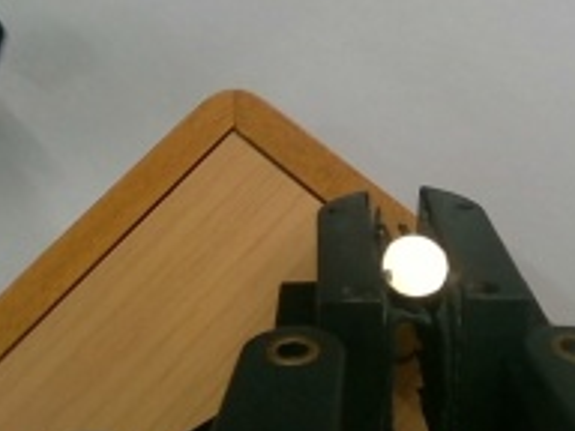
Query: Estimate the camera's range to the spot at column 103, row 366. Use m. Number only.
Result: 0.100
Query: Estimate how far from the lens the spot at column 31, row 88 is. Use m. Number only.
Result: 0.250
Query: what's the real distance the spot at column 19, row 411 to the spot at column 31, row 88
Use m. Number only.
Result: 0.178
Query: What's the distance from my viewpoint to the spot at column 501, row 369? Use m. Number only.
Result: 0.073
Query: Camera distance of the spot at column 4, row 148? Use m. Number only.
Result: 0.233
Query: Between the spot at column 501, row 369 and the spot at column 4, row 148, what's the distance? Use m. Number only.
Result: 0.206
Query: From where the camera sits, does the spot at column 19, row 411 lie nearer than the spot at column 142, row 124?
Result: Yes.
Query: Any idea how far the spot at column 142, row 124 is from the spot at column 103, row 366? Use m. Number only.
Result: 0.143
